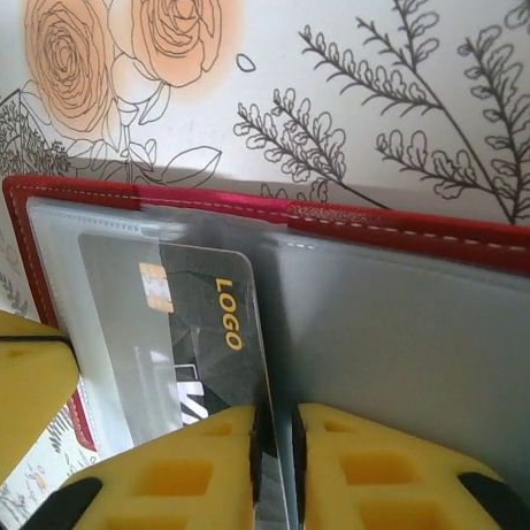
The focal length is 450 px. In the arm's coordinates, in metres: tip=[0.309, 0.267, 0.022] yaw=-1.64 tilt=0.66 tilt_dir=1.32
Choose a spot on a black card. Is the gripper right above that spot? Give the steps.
Black card: at (206, 322)
Going straight down, the gripper lands at: (283, 419)
Error right in the image: about -0.016 m
Error up in the image: about 0.020 m
Image right, in the arm's axes = (cos(yaw), sin(yaw)) = (cos(-1.64), sin(-1.64)) = (-0.069, -0.998)
Image up, in the arm's axes = (-sin(yaw), cos(yaw)) = (0.998, -0.069)
Move = error right * image right + error up * image up = -0.016 * (-0.069, -0.998) + 0.020 * (0.998, -0.069) = (0.021, 0.015) m
Goal = tip + move = (0.309, 0.267) + (0.021, 0.015) = (0.330, 0.282) m
Length of the move = sqrt(0.021^2 + 0.015^2) = 0.026 m
Lined up (within 0.02 m)? 0.026 >= 0.02, so no
